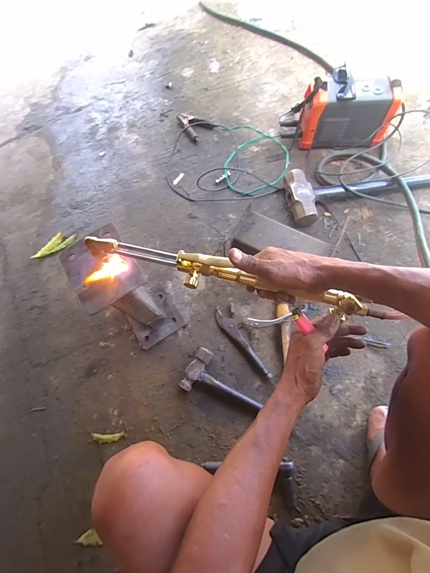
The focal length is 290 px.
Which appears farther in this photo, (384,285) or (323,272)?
(323,272)

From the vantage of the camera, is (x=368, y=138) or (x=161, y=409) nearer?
(x=161, y=409)

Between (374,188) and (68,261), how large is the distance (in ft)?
2.64

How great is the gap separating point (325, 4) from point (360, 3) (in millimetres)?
122

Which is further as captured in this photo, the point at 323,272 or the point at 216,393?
the point at 216,393

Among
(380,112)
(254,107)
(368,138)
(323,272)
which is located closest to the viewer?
(323,272)

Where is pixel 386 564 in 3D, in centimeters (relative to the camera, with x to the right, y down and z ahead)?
(14.8, 23.9, 24.5)

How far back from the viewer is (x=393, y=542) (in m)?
0.26

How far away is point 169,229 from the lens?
2.779ft

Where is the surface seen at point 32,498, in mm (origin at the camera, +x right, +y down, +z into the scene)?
(-395, 459, 617)

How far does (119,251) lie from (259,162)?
62.8cm

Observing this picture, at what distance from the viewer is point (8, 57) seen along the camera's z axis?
121.1cm

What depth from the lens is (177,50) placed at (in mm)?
1105

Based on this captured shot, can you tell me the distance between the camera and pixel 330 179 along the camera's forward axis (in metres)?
0.82

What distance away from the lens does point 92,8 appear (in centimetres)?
121.5

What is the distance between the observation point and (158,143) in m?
0.96

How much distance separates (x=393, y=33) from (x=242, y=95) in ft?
1.73

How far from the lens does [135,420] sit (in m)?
0.67

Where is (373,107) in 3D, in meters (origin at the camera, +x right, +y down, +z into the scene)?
(0.419, -0.473, 0.754)

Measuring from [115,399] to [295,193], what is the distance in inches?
27.60

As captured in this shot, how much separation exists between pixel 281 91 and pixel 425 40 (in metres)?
0.43

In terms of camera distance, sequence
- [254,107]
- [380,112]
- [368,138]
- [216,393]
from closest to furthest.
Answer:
[216,393] → [380,112] → [368,138] → [254,107]

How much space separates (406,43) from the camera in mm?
922
